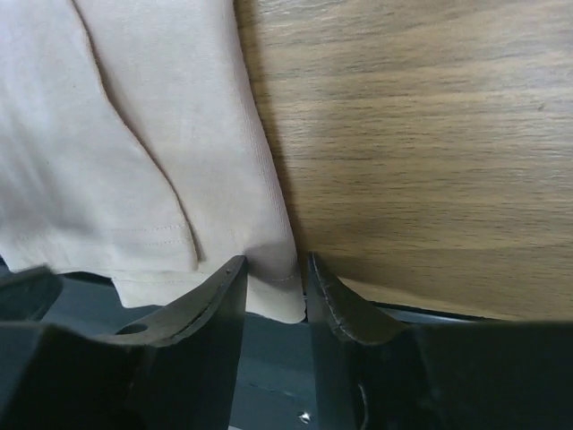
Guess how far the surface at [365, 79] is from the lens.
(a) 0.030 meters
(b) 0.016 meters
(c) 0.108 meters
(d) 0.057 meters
c
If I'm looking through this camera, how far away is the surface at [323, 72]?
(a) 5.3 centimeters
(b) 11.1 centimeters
b
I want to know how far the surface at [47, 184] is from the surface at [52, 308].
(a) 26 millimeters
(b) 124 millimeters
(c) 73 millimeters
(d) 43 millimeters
b
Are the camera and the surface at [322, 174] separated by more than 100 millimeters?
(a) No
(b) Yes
b
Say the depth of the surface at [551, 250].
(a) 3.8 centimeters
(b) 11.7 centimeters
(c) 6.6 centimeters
b
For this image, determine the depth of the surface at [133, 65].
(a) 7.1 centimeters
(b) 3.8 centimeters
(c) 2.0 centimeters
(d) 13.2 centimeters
d
